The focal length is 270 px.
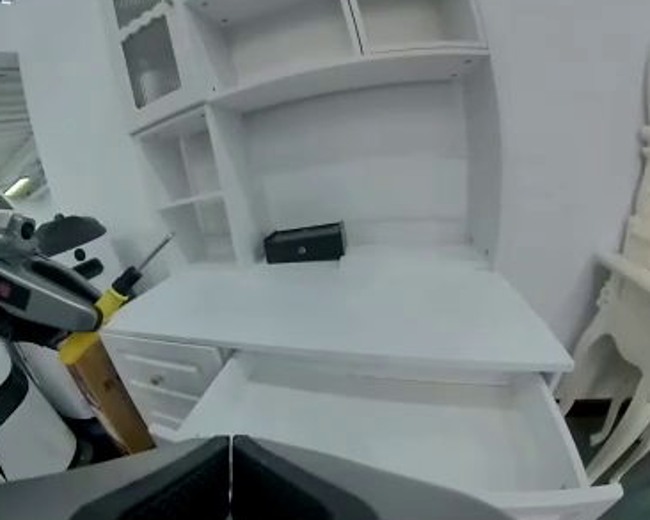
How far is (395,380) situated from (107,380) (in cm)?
84.2

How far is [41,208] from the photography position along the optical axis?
339.3 centimetres

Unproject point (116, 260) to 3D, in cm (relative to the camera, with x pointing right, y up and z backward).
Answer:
(-92.0, 3.7, -97.4)

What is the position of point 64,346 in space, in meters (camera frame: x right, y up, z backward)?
(-0.220, -0.068, -0.151)

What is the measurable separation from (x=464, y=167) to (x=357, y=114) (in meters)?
0.360

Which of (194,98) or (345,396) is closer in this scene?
(345,396)

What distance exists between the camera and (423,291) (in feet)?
1.961

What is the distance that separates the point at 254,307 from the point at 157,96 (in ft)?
2.307

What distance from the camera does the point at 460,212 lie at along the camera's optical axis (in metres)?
0.891

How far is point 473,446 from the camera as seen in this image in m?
0.367

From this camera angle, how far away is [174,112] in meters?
0.664

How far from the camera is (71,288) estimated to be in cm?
17.6

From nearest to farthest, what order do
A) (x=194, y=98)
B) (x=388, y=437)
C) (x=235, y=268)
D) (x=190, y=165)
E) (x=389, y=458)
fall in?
(x=389, y=458) < (x=388, y=437) < (x=194, y=98) < (x=235, y=268) < (x=190, y=165)

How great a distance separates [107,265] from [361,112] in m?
1.139

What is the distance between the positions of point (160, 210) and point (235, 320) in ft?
1.756

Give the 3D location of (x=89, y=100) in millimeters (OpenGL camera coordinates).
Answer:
(-1049, 866, -928)

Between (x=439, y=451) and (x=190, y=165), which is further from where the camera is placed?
(x=190, y=165)

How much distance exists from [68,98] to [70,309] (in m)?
1.639

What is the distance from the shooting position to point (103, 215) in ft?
3.642

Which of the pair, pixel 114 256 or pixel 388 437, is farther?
pixel 114 256

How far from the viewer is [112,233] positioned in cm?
113.0

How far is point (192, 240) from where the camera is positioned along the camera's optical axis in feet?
3.124

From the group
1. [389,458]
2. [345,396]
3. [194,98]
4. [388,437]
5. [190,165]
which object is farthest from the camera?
[190,165]
